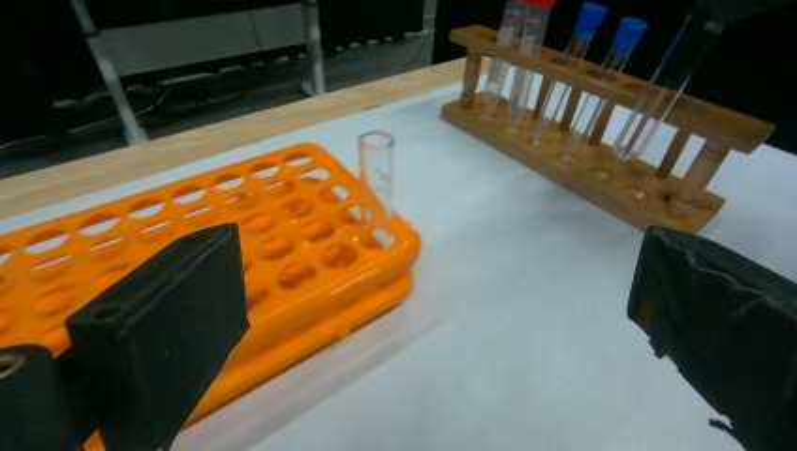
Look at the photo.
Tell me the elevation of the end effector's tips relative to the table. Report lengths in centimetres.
11.1 cm
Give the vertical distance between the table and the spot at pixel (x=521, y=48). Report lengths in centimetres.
8.8 cm
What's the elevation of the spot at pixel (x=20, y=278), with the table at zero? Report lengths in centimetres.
4.8 cm
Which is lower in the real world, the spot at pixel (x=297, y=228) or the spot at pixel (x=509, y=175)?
the spot at pixel (x=509, y=175)
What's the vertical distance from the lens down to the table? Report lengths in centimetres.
19.2 cm
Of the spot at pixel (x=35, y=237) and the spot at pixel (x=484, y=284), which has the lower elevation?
the spot at pixel (x=484, y=284)
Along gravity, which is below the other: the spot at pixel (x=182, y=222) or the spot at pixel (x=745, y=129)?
the spot at pixel (x=182, y=222)
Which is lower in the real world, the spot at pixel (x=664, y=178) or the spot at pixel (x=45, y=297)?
the spot at pixel (x=664, y=178)
